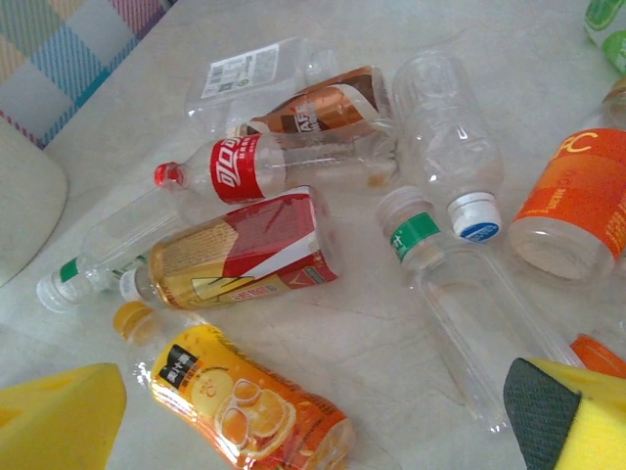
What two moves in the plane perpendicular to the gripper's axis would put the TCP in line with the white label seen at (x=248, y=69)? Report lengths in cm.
6.7 to the left / 5.2 up
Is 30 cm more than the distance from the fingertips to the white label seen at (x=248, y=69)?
no
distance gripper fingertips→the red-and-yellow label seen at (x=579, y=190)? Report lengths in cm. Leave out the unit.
20.6
